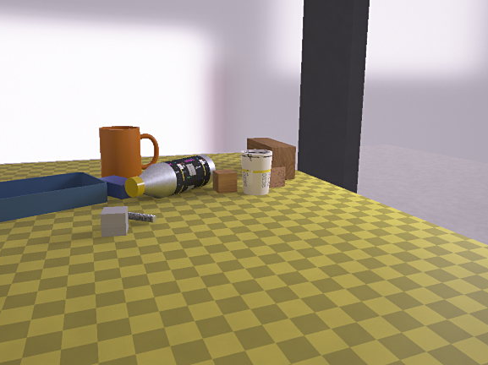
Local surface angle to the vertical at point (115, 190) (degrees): 0
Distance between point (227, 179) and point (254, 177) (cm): 5.1
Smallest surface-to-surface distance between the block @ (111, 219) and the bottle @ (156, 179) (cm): 8.7
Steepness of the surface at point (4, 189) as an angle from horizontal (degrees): 90
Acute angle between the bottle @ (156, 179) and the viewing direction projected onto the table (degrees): 34
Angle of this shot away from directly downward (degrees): 77
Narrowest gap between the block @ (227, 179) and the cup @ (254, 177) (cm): 0.8
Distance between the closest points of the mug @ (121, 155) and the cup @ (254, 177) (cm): 18.8
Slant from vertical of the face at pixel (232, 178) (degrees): 0
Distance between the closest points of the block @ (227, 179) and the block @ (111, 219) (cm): 20.0
